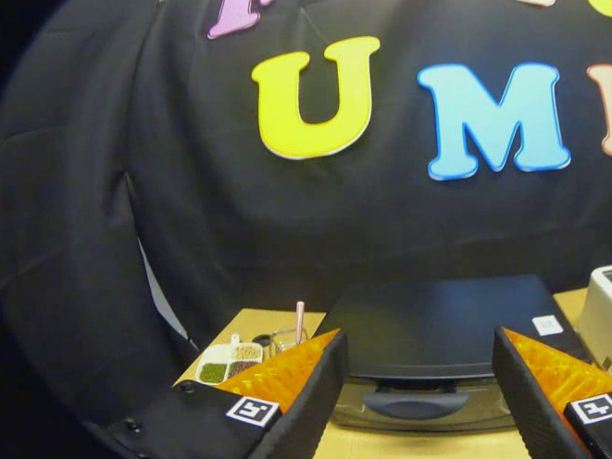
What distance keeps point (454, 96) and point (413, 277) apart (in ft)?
1.76

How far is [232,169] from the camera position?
2.650ft

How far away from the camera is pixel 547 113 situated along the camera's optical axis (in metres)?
0.49

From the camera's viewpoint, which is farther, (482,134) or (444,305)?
(482,134)

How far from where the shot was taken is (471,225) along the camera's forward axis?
2.122ft

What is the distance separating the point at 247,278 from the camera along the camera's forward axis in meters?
0.90

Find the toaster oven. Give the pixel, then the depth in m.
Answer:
[430, 337], 0.319 m

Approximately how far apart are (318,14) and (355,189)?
572 mm

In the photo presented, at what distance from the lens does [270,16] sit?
650 mm

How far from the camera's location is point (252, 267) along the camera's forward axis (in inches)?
34.87

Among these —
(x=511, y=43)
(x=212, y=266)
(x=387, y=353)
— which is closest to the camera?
(x=387, y=353)

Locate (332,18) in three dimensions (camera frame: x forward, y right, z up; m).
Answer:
(0.603, -0.002, 0.629)

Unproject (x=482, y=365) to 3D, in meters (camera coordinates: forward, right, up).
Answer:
(0.243, 0.167, -0.172)

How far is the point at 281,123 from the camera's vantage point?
72.3 centimetres

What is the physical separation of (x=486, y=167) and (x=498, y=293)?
395 millimetres

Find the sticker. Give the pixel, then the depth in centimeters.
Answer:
[547, 324], 26.0 centimeters

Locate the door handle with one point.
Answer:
(414, 405)

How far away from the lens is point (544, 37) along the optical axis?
42.2 cm

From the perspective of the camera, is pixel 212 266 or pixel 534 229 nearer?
pixel 534 229

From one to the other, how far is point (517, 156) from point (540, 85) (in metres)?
0.23
